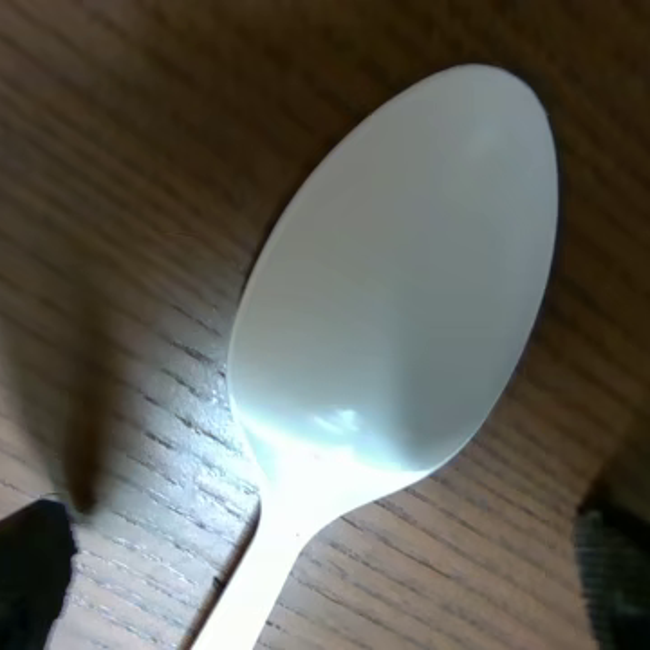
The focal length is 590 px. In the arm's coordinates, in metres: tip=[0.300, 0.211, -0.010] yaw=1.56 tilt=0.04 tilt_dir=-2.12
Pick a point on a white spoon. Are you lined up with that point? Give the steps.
White spoon: at (389, 309)
Spot straight below the gripper: (313, 529)
Offset right in the picture ≈ 0.010 m
Offset up in the picture ≈ 0.039 m
Picture right, in the arm's axes = (cos(yaw), sin(yaw)) = (cos(1.56), sin(1.56)) = (0.011, 1.000)
Picture up, in the arm's axes = (-sin(yaw), cos(yaw)) = (-1.000, 0.011)
Move = offset right × picture right + offset up × picture up = 0.010 × (0.011, 1.000) + 0.039 × (-1.000, 0.011) = (-0.039, 0.010) m
Target = tip + move = (0.300, 0.211) + (-0.039, 0.010) = (0.261, 0.221) m
Length of the move = √((-0.039)² + 0.010²) = 0.040 m
Lined up (within 0.02 m)? 0.040 ≥ 0.02, so no
